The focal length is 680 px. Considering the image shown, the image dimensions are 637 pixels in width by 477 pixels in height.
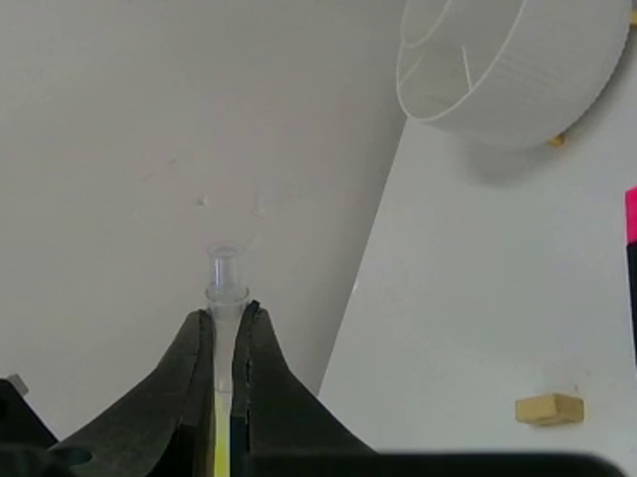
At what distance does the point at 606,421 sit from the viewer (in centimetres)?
38.3

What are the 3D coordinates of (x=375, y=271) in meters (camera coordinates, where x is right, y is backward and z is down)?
(0.055, -0.678, 0.033)

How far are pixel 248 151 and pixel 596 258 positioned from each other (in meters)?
0.37

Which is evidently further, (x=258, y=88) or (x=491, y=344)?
(x=258, y=88)

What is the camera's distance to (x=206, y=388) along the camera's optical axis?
0.10 m

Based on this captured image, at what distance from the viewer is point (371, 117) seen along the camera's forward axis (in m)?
0.72

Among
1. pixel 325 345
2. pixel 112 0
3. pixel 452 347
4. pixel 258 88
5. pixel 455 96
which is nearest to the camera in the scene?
pixel 455 96

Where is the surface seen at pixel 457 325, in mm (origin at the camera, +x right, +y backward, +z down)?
(105, -530, 66)

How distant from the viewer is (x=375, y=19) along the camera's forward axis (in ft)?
2.33

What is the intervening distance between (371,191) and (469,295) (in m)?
0.23

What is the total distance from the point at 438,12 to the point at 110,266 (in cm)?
39.3

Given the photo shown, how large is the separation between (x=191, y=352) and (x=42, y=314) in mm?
596

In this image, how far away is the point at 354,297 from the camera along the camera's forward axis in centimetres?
70.2

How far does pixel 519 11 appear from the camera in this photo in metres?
0.40

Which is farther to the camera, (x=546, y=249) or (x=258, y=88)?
(x=258, y=88)

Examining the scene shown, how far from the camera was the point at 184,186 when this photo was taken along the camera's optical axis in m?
0.68

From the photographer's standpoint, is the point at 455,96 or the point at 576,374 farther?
the point at 455,96

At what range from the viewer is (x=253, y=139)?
68.9cm

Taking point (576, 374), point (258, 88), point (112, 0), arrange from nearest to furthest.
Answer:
1. point (576, 374)
2. point (112, 0)
3. point (258, 88)

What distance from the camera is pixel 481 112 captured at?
0.44 m

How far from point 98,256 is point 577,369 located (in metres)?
0.45

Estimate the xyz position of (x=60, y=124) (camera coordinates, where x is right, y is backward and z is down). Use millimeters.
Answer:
(-247, -631, -110)

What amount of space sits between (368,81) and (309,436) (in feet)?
2.19
